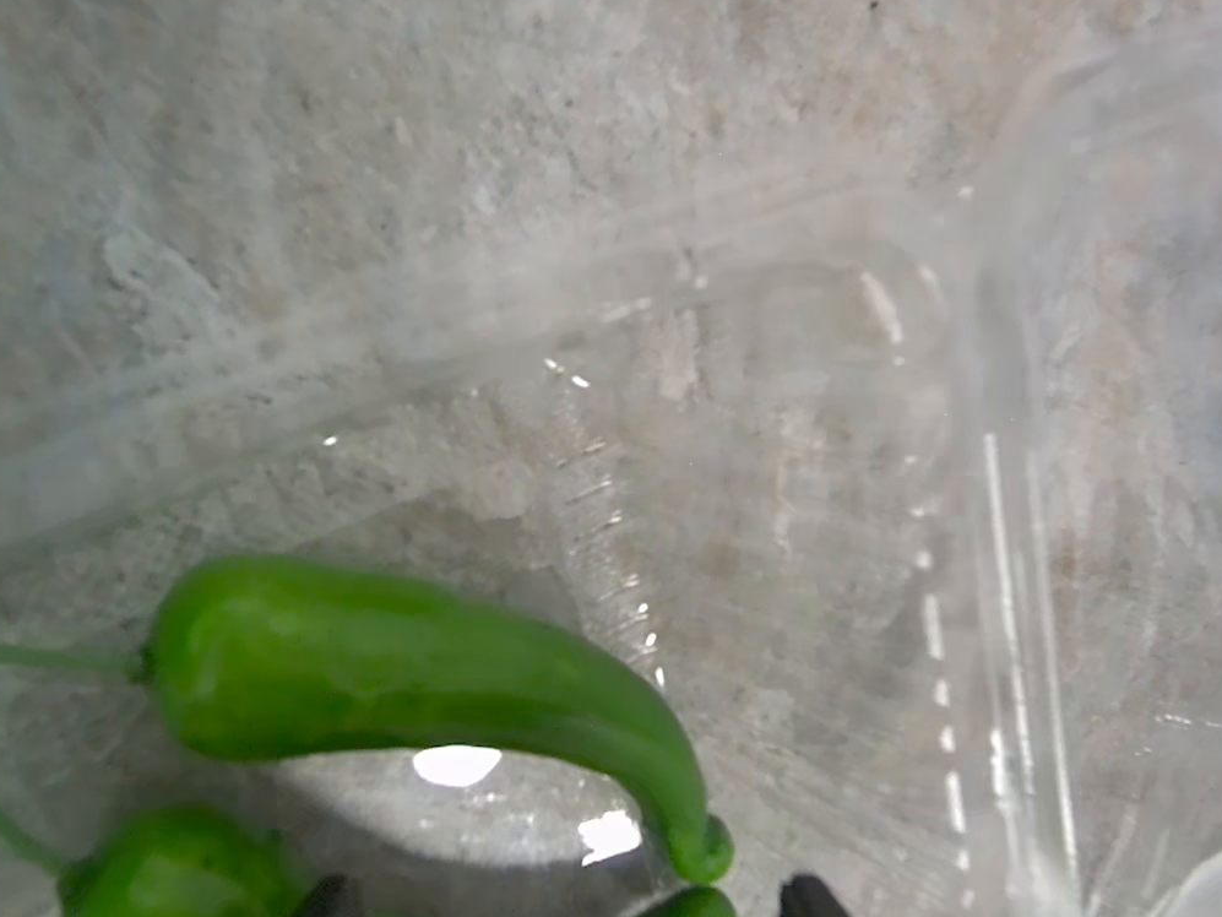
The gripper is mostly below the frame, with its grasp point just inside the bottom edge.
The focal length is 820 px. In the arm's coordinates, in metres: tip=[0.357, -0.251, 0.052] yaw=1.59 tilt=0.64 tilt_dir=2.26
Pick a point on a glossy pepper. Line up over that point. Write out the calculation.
Glossy pepper: at (178, 904)
Spot straight below the gripper: (462, 779)
Gap right in the image ~ -0.041 m
Gap up in the image ~ 0.004 m
Image right, in the arm's axes = (cos(yaw), sin(yaw)) = (cos(1.59), sin(1.59)) = (-0.019, 1.000)
Image up, in the arm's axes = (-sin(yaw), cos(yaw)) = (-1.000, -0.019)
Move = gap right * image right + gap up * image up = -0.041 * (-0.019, 1.000) + 0.004 * (-1.000, -0.019) = (-0.003, -0.041) m
Goal = tip + move = (0.357, -0.251) + (-0.003, -0.041) = (0.354, -0.292) m
Length of the move = sqrt((-0.003)**2 + (-0.041)**2) = 0.041 m
Lined up before the move (within 0.02 m)? 0.041 >= 0.02, so no
